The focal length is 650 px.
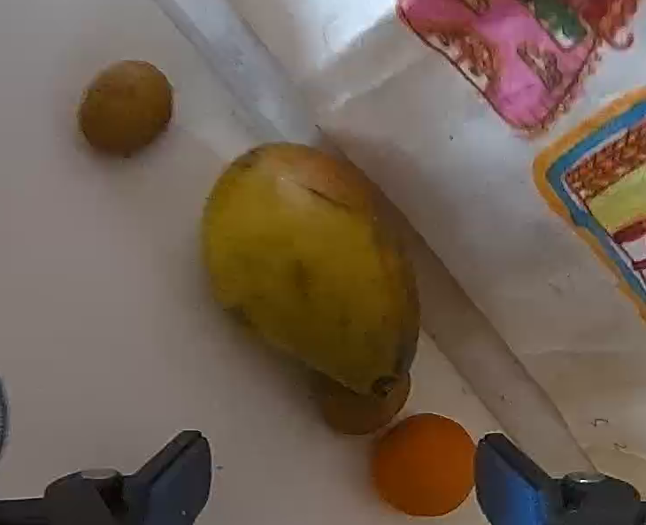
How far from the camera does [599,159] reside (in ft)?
0.49

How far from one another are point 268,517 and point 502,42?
5.65 inches

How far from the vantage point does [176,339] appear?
0.19 metres

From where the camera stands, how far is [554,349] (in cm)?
19.5

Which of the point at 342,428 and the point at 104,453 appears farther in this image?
the point at 342,428

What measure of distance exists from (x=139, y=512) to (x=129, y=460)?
7.5 centimetres

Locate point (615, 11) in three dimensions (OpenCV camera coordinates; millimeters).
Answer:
(62, -54, 126)

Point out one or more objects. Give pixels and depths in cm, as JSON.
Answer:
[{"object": "small orange fruit", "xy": [421, 463], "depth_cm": 19.3}, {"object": "mango", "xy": [306, 268], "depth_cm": 16.1}]

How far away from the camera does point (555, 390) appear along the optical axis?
0.21m

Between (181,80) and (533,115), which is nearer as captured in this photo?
(533,115)

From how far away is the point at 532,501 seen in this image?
0.10 metres

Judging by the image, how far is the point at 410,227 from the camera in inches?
7.98

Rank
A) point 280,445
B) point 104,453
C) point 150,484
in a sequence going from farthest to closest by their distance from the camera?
point 280,445
point 104,453
point 150,484

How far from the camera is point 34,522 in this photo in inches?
3.17

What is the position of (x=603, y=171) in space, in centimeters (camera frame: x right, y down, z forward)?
(6.7, -2.2, 14.9)

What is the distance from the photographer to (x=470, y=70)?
15.5 cm

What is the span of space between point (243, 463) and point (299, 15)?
127 mm
